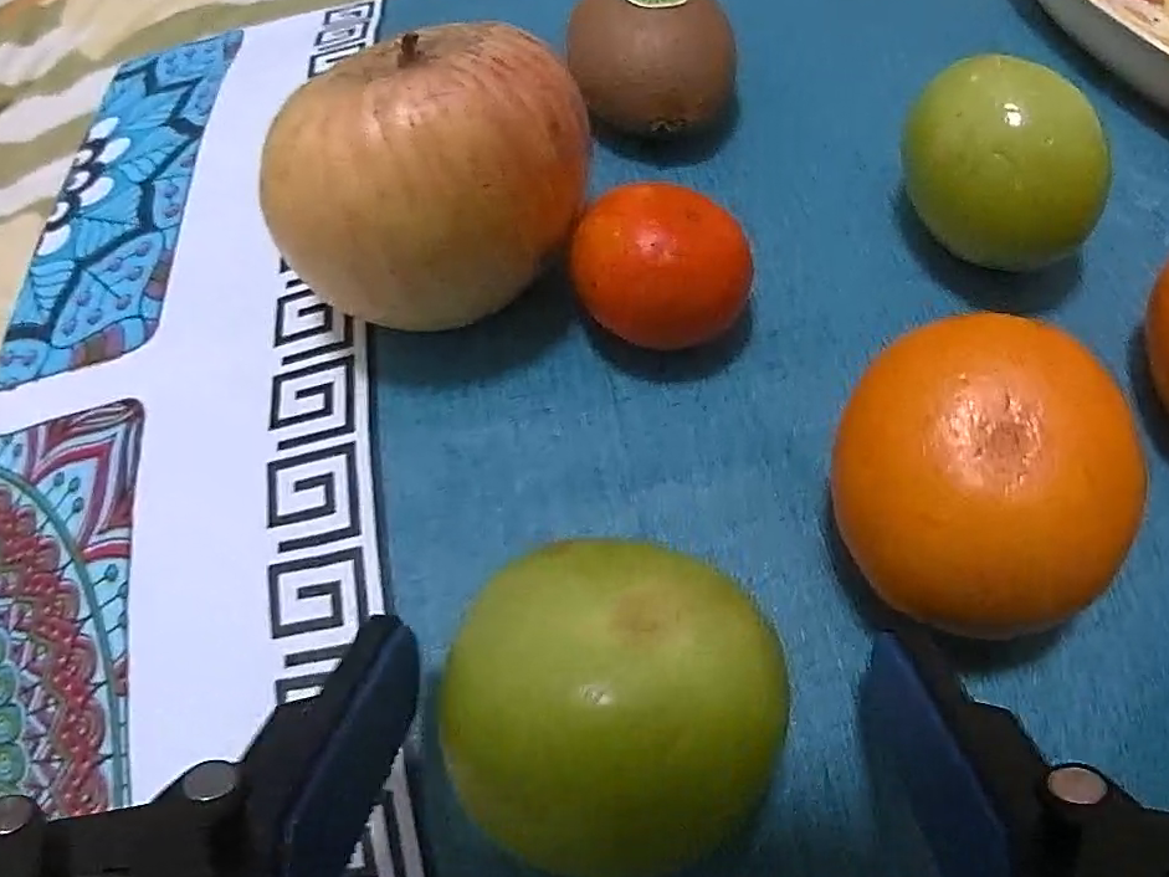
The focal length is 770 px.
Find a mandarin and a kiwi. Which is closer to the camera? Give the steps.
Mandarin: pixel (659, 267), depth ≈ 15.0 cm
Kiwi: pixel (652, 51), depth ≈ 18.6 cm
Compare the depths: 15.0 < 18.6
Closer to the camera: mandarin
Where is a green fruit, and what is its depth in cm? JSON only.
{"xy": [614, 711], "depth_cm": 9.0}
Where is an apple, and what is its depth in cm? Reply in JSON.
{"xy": [423, 210], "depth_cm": 13.2}
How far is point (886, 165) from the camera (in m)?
0.207
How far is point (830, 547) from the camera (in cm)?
14.9
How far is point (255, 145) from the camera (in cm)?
21.8
